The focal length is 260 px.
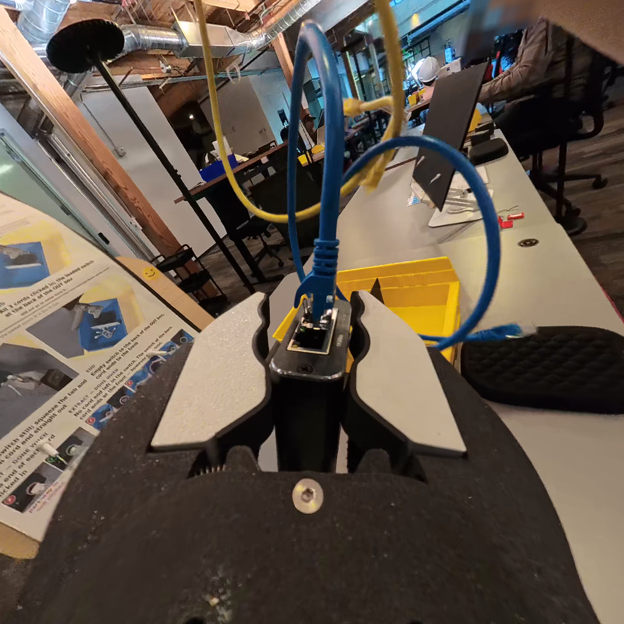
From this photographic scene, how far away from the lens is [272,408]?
78mm

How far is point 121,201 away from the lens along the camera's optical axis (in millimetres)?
2565

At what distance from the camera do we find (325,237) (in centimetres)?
8.8

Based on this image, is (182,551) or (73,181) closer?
(182,551)

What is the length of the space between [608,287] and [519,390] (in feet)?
4.657

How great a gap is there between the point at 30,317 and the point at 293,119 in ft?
1.318

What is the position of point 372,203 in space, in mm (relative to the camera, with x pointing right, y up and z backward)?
(307, 550, -1326)

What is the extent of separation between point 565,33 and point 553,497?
1917 millimetres

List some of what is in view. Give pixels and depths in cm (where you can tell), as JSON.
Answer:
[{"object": "grey tabletop", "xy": [542, 470]}, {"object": "yellow cord", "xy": [219, 135]}, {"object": "black switch", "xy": [309, 388], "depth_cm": 7.7}, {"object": "yellow bin", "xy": [422, 280], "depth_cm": 50.8}]

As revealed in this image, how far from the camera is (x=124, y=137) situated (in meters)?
4.365

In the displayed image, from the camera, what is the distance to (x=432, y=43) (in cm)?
466.7

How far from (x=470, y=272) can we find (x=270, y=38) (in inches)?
257.16

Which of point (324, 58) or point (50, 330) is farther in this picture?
point (50, 330)

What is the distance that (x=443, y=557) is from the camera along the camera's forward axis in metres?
0.042

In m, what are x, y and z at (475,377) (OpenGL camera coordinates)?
(0.227, -0.091, -0.363)

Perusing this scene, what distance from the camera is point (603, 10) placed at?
0.129 m

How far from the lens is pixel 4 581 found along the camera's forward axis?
130.7 centimetres

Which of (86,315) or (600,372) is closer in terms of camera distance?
(600,372)
